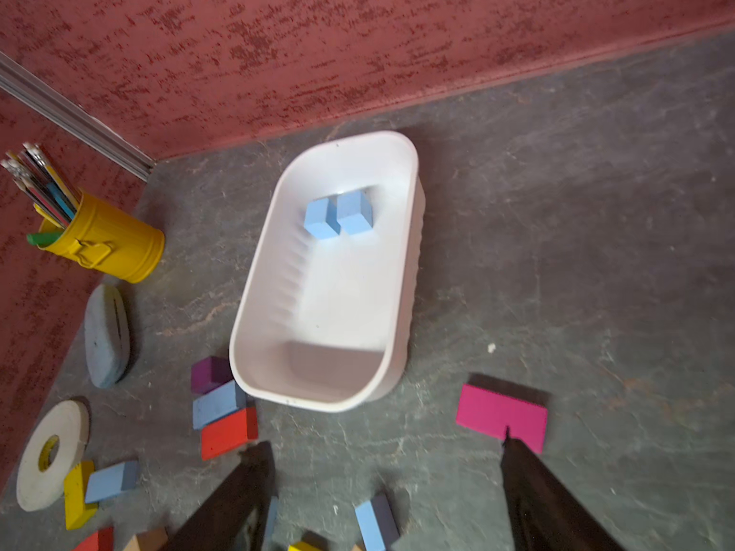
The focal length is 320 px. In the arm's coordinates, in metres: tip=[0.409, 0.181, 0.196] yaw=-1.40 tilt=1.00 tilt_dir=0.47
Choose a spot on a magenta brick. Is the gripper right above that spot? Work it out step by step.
Magenta brick: pixel (501, 413)
Spot straight below the gripper: (483, 459)
Offset right in the image: about 0.019 m
Offset up in the image: about 0.027 m
Image right, in the arm's axes = (cos(yaw), sin(yaw)) = (cos(-1.40), sin(-1.40)) = (0.170, -0.985)
Image up, in the arm's axes = (-sin(yaw), cos(yaw)) = (0.985, 0.170)
Move = offset right * image right + offset up * image up = 0.019 * (0.170, -0.985) + 0.027 * (0.985, 0.170) = (0.030, -0.014) m
Goal = tip + move = (0.409, 0.181) + (0.030, -0.014) = (0.439, 0.167) m
Distance to move = sqrt(0.030^2 + (-0.014)^2) = 0.033 m
Lined up (within 0.02 m)? 0.033 >= 0.02, so no
